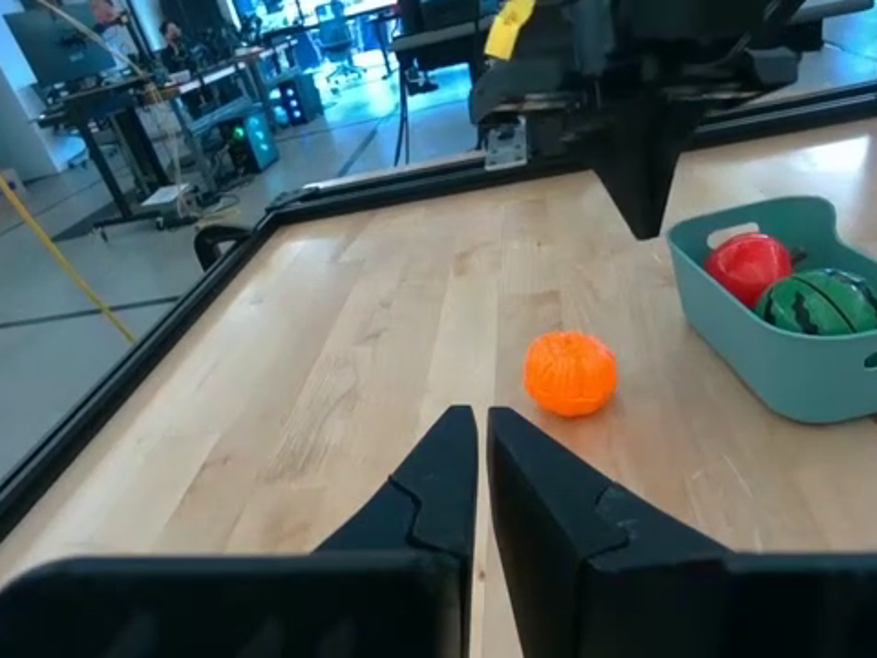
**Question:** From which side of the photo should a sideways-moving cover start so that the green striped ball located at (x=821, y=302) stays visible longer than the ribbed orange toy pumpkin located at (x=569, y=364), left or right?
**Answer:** left

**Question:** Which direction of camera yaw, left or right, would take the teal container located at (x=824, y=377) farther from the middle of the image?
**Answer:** left

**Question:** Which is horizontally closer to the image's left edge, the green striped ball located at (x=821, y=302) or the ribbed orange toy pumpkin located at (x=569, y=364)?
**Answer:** the ribbed orange toy pumpkin

